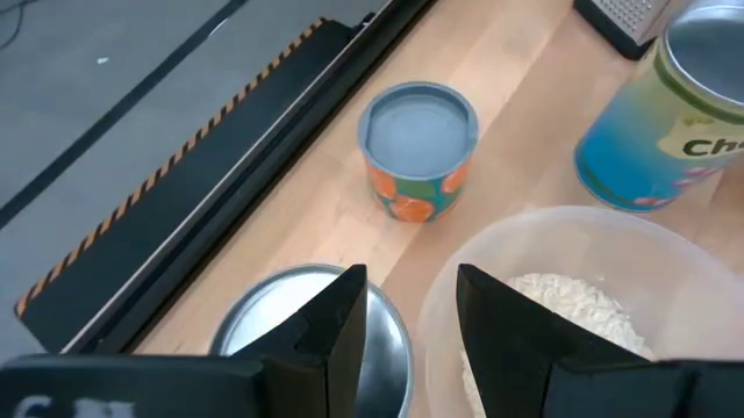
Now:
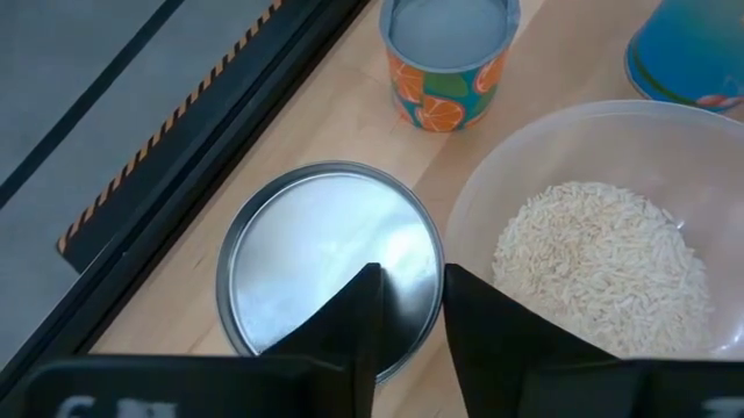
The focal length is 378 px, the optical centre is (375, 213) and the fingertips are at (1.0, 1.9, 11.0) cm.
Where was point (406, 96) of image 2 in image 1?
[381, 193]
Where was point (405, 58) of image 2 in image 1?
[380, 165]
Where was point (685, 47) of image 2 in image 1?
[618, 158]
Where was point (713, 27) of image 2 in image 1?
[636, 147]
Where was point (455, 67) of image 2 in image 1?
[423, 176]
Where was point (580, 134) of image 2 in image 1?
[536, 232]
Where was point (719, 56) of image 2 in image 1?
[644, 169]
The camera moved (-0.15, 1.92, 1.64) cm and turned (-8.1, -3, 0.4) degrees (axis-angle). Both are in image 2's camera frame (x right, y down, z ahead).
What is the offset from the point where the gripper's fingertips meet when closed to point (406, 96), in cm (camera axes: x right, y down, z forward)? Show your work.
Match in image 1: (381, 193)
Lens distortion: small
Corrected for the turn = (381, 193) rotated by (8.1, 3, -0.4) degrees = (401, 138)
Shift in y = 138 - 96 = 42 px
Pixels from centre = 138 - 213 = -75 px
Depth = (focal length * move down - pixels from centre * move ahead) / shift = (378 * 1.92 - (-75) * 1.64) / 42 = (725.76 - (-123)) / 42 = 848.76 / 42 = 20.2 cm
Right of the camera = (x - centre x) * depth / focal length = (406 - 375) * 20.2 / 378 = 1.7 cm
Down from the camera = (y - centre y) * depth / focal length = (96 - 213) * 20.2 / 378 = -6.3 cm
From the fingertips = (right, down, depth) - fingertips = (1.7, -6.3, 20.2) - (1.0, 1.9, 11.0) = (0.7, -8.2, 9.2) cm
Between the fingers? no
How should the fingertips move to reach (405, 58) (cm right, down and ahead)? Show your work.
Match in image 1: (380, 165)
Lens distortion: small
Corrected for the turn = (380, 165) rotated by (8.1, 3, -0.4) degrees = (400, 109)
Shift in y = 109 - 58 = 51 px
Pixels from centre = 109 - 213 = -104 px
Depth = (focal length * move down - pixels from centre * move ahead) / shift = (378 * 1.92 - (-104) * 1.64) / 51 = (725.76 - (-170.56)) / 51 = 896.32 / 51 = 17.6 cm
Right of the camera = (x - centre x) * depth / focal length = (405 - 375) * 17.6 / 378 = 1.4 cm
Down from the camera = (y - centre y) * depth / focal length = (58 - 213) * 17.6 / 378 = -7.2 cm
From the fingertips = (right, down, depth) - fingertips = (1.4, -7.2, 17.6) - (1.0, 1.9, 11.0) = (0.4, -9.1, 6.6) cm
Between the fingers? no
